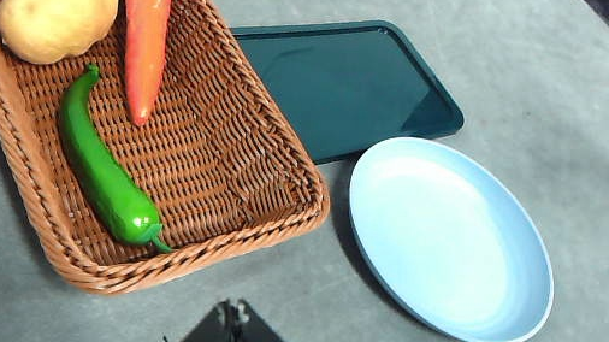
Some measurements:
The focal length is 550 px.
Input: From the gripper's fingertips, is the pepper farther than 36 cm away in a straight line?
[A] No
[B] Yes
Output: [A]
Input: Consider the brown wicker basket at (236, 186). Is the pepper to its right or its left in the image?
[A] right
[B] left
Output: [B]
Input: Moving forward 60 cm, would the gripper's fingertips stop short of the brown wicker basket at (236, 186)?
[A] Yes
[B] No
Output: [B]
